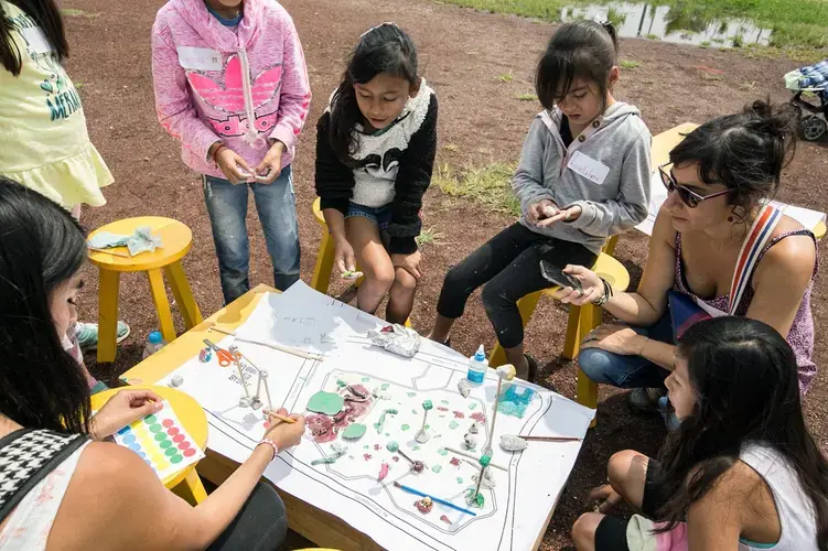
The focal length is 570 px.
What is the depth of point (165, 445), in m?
1.40
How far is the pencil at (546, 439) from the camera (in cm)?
160.5
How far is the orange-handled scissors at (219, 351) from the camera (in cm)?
181.9
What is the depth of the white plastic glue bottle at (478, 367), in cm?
180.7
